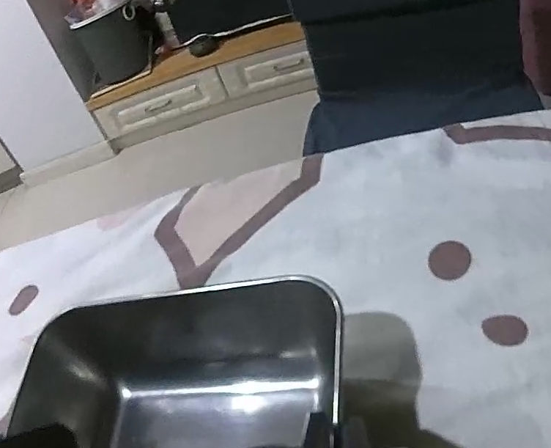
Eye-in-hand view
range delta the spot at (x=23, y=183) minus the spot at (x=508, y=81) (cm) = 128.4
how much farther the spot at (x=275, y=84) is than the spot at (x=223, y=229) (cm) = 156.0
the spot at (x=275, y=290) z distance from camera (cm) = 18.8
